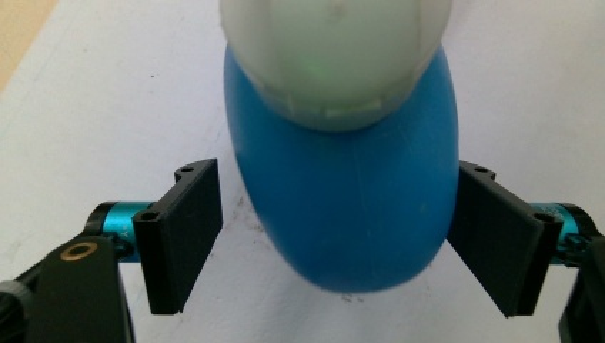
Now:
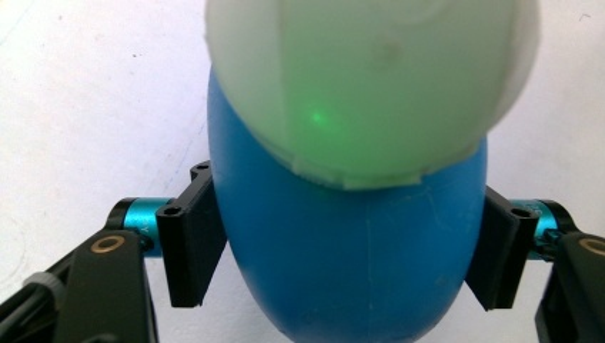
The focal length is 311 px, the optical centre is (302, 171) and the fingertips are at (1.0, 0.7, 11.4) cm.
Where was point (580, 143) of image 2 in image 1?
[582, 115]
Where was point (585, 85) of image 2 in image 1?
[585, 56]
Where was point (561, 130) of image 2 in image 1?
[563, 103]
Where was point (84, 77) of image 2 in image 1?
[110, 100]
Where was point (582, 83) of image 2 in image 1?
[582, 55]
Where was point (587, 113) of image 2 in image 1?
[588, 84]
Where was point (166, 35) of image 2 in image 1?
[180, 55]
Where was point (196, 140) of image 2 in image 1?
[214, 147]
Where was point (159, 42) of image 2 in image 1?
[174, 62]
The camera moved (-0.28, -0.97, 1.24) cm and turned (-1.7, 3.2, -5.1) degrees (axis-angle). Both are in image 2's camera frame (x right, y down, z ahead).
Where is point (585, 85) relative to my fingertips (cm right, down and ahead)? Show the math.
In image 1: (585, 56)
Lens distortion: small
Without the rotation = (585, 56) rotated by (1.7, -3.2, 5.1) degrees = (566, 75)
Parallax in x = 566 - 585 = -19 px
Pixels from centre = 566 - 302 = 264 px
Depth = (focal length * move right - pixels from centre * move ahead) / parallax = (311 * (-0.28) - 264 * 1.24) / (-19) = (-87.08 - 327.36) / (-19) = -414.44 / (-19) = 21.8 cm
Right of the camera: about 20.1 cm
Down from the camera: about -6.1 cm
Offset = (right, down, depth) - fingertips = (20.1, -6.1, 21.8) - (1.0, 0.7, 11.4) = (19.1, -6.8, 10.4) cm
Is that point where the fingertips would close? no
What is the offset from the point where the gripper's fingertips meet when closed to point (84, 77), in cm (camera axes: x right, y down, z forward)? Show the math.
In image 1: (110, 100)
Lens distortion: small
Without the rotation = (110, 100) rotated by (1.7, -3.2, 5.1) degrees = (91, 69)
Parallax in y = 69 - 77 = -8 px, too small to triangulate
Depth by eye: about 23.6 cm
Right of the camera: about -16.7 cm
Down from the camera: about -7.2 cm
Offset = (right, down, depth) - fingertips = (-16.7, -7.2, 23.6) - (1.0, 0.7, 11.4) = (-17.7, -7.9, 12.2) cm
Is that point where the fingertips would close? no
